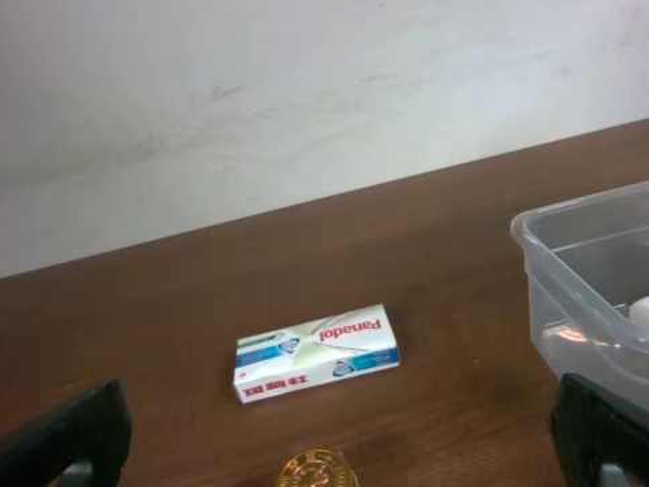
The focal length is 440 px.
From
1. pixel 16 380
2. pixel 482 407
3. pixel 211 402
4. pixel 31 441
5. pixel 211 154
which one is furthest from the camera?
pixel 211 154

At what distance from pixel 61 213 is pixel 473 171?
56.9 centimetres

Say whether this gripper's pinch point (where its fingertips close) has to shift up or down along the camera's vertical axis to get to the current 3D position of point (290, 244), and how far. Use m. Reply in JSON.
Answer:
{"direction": "up", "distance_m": 0.033}

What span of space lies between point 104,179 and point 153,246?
0.356 feet

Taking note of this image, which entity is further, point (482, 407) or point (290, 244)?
point (290, 244)

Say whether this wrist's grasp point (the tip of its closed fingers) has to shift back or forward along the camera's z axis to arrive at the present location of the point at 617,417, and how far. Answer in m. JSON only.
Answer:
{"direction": "back", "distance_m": 0.024}

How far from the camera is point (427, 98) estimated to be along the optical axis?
1.929 feet

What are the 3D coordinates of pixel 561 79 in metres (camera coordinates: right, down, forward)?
(0.331, -0.229, 0.593)

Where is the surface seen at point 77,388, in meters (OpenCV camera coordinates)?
(-0.217, 0.128, 0.395)

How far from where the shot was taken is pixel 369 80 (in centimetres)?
57.1

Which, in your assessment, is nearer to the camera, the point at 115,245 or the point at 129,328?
the point at 129,328

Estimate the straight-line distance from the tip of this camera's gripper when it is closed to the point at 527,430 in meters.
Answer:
0.219

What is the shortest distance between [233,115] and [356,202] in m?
0.197

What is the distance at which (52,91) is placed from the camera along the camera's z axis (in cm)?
54.6

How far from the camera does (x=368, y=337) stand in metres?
0.325

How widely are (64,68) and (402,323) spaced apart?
498 millimetres

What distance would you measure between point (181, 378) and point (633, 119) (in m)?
0.701

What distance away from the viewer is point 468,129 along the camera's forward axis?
0.612 metres

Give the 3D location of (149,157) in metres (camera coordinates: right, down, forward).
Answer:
(-0.230, -0.113, 0.590)

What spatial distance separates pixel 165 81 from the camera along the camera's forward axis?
1.808 ft

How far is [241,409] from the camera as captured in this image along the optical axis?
0.329 metres

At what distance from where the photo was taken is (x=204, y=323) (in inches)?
17.14

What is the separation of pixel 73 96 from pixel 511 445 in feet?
1.951

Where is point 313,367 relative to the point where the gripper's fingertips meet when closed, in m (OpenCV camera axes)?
(-0.012, 0.056, 0.223)

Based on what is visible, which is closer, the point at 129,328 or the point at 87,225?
the point at 129,328

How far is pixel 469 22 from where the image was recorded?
55.1cm

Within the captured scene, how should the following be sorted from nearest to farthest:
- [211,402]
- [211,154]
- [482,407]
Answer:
[482,407] → [211,402] → [211,154]
